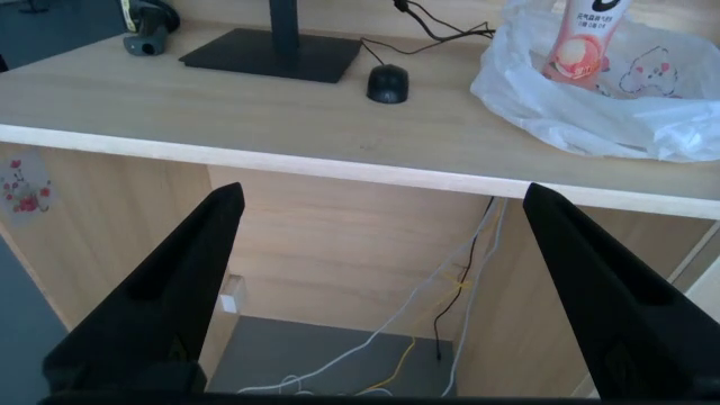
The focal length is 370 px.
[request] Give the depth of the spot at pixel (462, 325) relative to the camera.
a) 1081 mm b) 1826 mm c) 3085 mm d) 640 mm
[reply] a
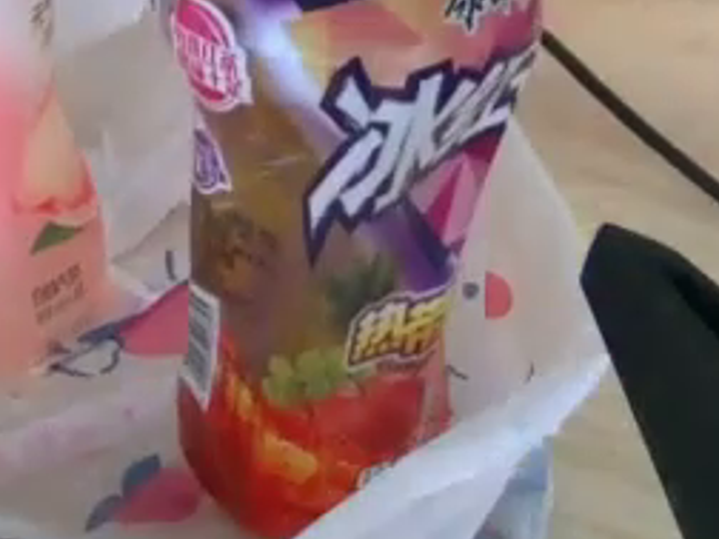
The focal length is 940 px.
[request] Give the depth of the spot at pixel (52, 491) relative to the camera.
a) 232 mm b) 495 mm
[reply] a
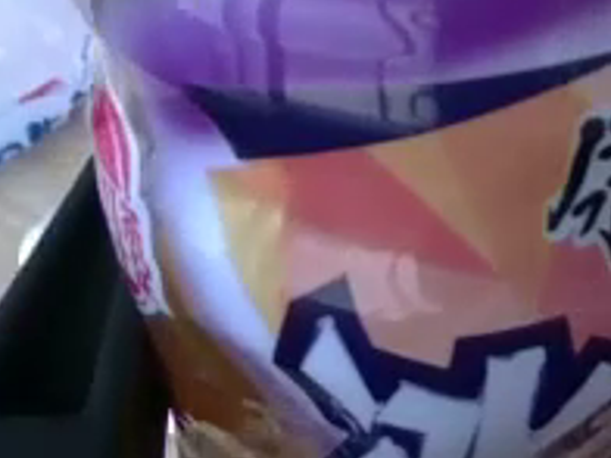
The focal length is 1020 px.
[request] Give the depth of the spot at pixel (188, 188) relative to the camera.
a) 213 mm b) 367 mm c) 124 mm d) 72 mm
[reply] d
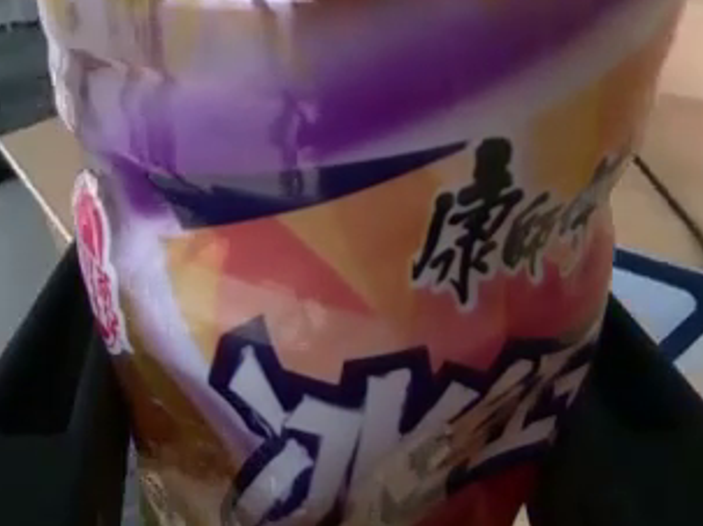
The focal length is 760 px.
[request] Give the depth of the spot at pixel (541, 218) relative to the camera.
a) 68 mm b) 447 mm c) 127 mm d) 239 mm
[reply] a
